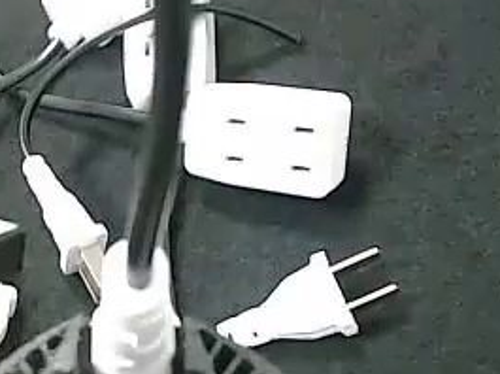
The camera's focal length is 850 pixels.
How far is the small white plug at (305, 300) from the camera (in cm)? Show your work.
Real size ≈ 2.1 cm
Edges: (287, 276), (331, 335)
Size in pixels = √((331 - 287)² + (335 - 276)²) = 74 px
Depth = focal length · real size / size in pixels = 850 · 2.1 / 74 = 24.1 cm
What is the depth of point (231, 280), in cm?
26.8
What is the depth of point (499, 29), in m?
0.288
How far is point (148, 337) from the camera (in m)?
0.119
